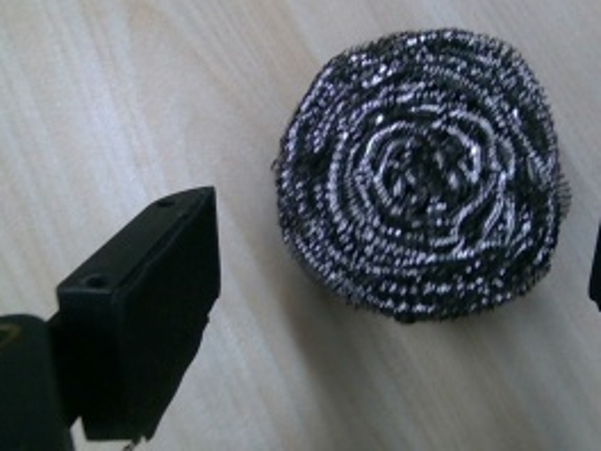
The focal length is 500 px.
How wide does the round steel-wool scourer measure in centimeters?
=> 5.4cm.
